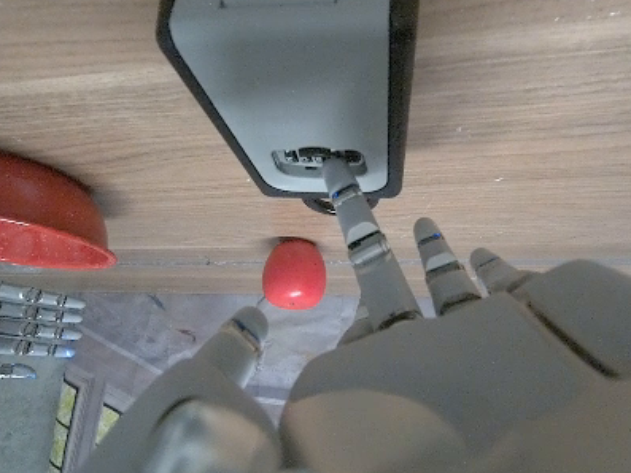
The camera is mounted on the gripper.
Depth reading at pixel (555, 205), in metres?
0.278 m

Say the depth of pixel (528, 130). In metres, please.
0.196 m

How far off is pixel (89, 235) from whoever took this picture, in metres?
0.307 m

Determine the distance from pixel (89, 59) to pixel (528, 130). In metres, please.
0.238 m

